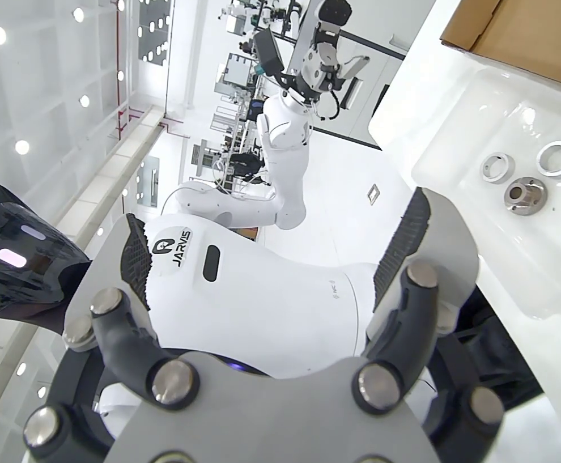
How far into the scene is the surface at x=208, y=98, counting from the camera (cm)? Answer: ~517.6 cm
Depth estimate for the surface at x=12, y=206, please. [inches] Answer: ~15.8 in
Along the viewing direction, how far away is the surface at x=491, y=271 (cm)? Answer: ~41.6 cm
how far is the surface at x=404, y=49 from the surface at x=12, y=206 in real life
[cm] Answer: ~116.4 cm
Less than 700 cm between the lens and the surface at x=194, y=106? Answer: yep
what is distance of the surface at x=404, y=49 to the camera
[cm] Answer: ~89.1 cm
